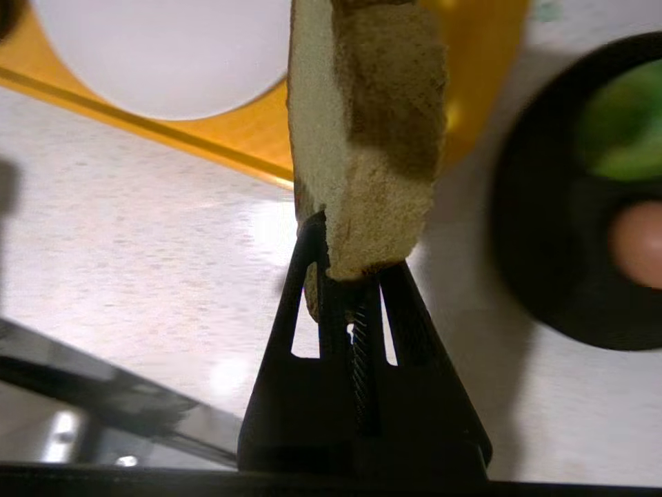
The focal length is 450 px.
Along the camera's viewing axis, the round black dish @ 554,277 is 12.3 inches out.
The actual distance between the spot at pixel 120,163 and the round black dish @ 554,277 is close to 12.6 inches.
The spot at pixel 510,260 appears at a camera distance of 12.2 inches.
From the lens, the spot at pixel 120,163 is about 12.6 inches away.
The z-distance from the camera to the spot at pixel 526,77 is 11.6 inches.
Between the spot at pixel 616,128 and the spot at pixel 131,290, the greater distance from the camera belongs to the spot at pixel 131,290.
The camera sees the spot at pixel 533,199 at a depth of 11.9 inches.
